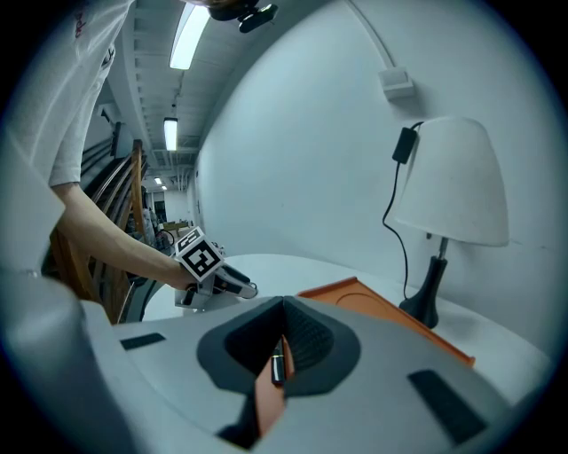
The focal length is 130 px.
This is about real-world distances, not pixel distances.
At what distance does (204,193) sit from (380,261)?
8.801 ft

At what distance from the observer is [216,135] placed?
4.477ft

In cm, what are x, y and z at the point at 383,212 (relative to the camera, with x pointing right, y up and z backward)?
(28.0, 4.8, -33.2)

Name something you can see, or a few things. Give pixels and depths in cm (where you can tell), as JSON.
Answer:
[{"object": "dark stick", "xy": [279, 365]}, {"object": "box", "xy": [374, 298], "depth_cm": 19.2}]

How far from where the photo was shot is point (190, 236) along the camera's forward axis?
23.7 centimetres

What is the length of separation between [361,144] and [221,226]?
5.300 ft

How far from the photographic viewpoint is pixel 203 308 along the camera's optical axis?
262 mm

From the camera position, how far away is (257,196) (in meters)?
0.815

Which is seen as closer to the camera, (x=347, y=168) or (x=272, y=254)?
(x=347, y=168)

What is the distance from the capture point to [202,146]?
6.868 ft

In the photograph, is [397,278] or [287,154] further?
[287,154]

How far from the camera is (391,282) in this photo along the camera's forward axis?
322mm

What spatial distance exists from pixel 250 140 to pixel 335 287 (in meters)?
0.967

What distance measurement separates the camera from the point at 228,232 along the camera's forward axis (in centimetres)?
138.2

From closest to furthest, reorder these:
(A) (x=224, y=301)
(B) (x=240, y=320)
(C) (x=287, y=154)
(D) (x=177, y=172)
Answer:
(B) (x=240, y=320)
(A) (x=224, y=301)
(C) (x=287, y=154)
(D) (x=177, y=172)

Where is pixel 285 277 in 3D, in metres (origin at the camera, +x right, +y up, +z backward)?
(-0.001, -0.151, -0.403)

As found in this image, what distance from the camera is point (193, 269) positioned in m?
0.206

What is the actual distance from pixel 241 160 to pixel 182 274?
94.5 cm
